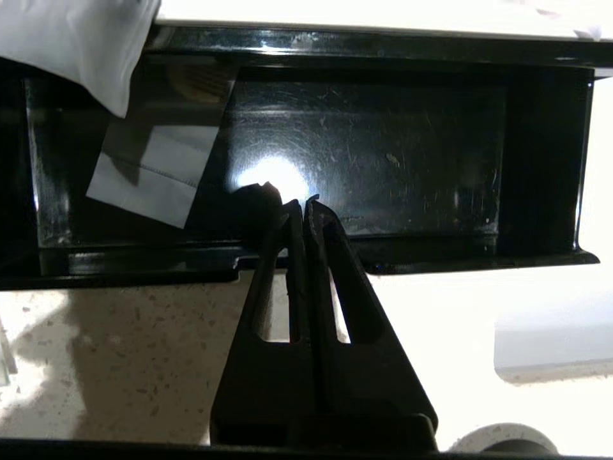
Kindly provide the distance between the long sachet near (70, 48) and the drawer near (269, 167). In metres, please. 0.087 m
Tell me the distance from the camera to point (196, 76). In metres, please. 0.153 m
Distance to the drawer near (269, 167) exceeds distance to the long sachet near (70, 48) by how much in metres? 0.076 m
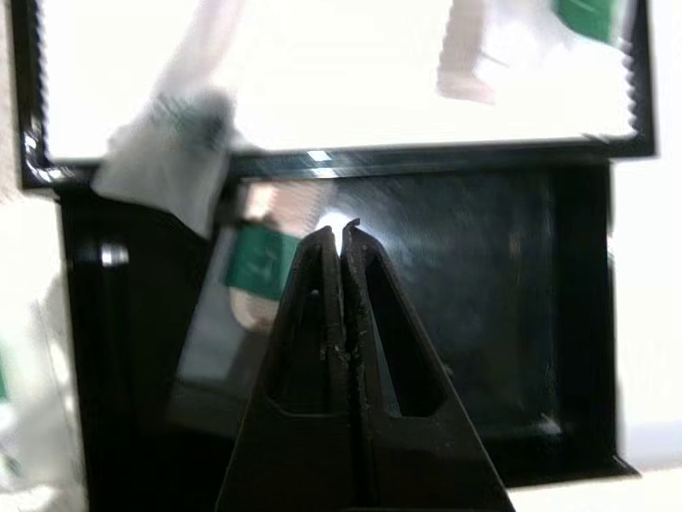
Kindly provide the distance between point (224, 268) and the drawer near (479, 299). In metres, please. 0.111 m
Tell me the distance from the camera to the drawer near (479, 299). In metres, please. 0.245 m
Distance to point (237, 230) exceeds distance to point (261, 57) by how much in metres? 0.051 m
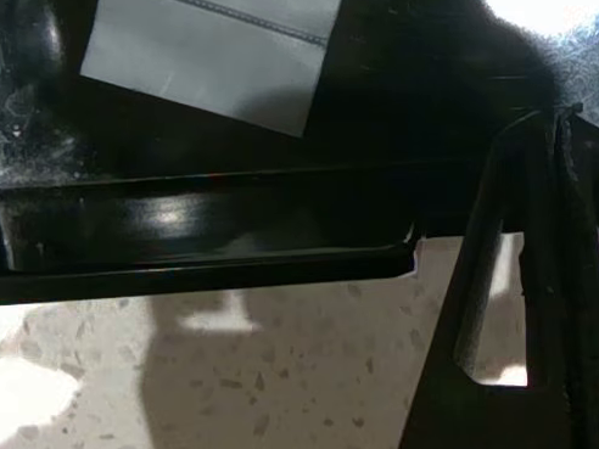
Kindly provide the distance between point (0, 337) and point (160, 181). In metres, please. 0.055 m
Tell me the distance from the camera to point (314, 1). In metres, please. 0.141 m
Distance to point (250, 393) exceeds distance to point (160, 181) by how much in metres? 0.026 m
